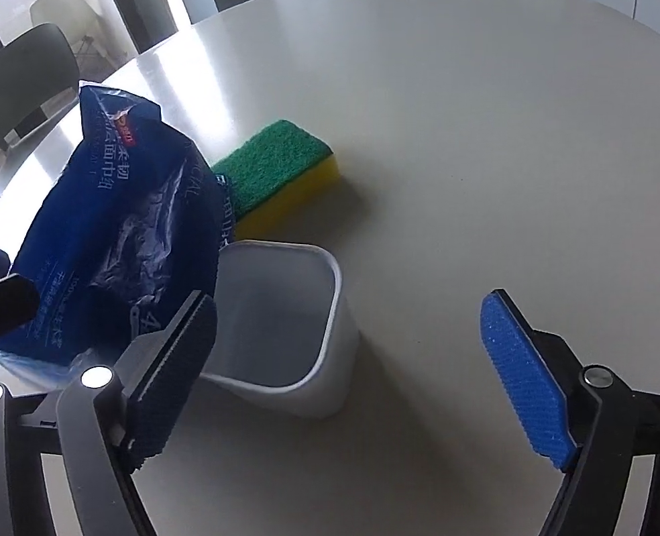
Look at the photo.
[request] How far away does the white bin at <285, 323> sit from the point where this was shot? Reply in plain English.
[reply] The white bin at <285, 323> appears at a camera distance of 21.3cm.
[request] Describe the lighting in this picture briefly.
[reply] Dim overall, with bright glare at upper left
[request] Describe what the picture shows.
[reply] Two blue-padded gripper fingers are over a smooth light table holding a blue plastic package, a green and yellow sponge, and an empty white container, with chairs in the background.
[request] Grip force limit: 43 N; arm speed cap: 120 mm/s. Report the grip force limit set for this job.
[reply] The grip force limit is 43 N.
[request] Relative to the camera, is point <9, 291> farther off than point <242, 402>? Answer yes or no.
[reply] No.
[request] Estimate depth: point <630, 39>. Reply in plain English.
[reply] The estimated depth of point <630, 39> from the camera is 28.5cm.
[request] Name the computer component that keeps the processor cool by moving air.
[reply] A cooling fan
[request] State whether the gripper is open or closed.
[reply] Open
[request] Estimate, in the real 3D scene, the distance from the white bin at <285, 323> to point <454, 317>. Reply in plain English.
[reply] The straight-line distance between the white bin at <285, 323> and point <454, 317> is 8.5cm.
